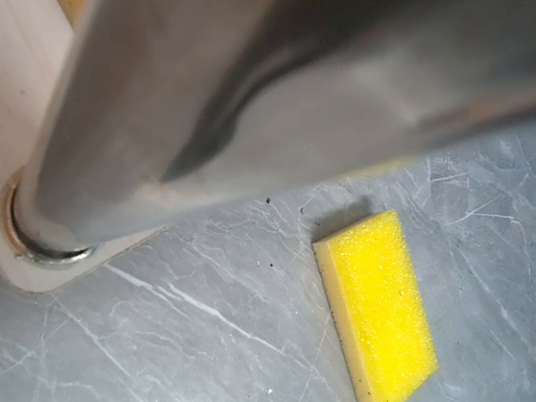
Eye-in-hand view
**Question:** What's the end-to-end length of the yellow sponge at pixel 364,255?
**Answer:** Looks like 12.1 centimetres.

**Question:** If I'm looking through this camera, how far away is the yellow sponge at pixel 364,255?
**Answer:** Estimated at 27.6 centimetres.

